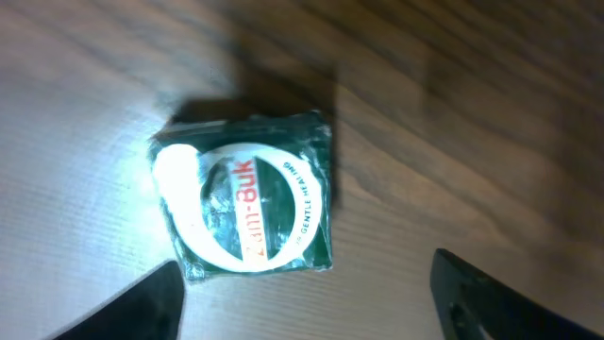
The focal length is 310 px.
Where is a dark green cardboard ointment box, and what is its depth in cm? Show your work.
Location: (242, 170)
Endpoints: (162, 203), (329, 189)
Size in the image = √((329 − 162)² + (203 − 189)²) = 168 px
Physical size ≈ 5.6 cm
Distance = focal length × physical size / size in the image = 310 × 5.6 / 168 = 10.3 cm
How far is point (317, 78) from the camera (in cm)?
12.3
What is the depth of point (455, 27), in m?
0.122
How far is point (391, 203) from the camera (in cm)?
15.1
